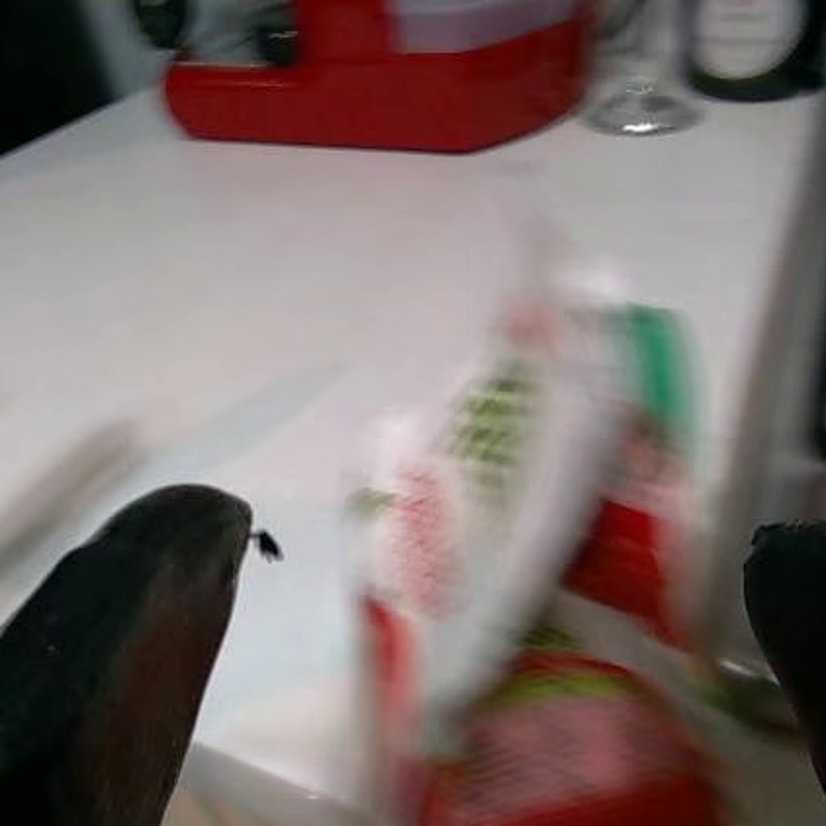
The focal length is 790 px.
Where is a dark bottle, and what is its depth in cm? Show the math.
Position in the image: (754, 49)
Opposite edges: (688, 50), (825, 50)
Size in pixels = 825 − 688 = 137 px
Physical size ≈ 7.5 cm
Depth = focal length × physical size / size in pixels = 790 × 7.5 / 137 = 43.2 cm
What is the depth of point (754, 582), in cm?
10.4
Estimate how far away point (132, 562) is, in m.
0.074
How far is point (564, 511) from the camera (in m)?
0.114
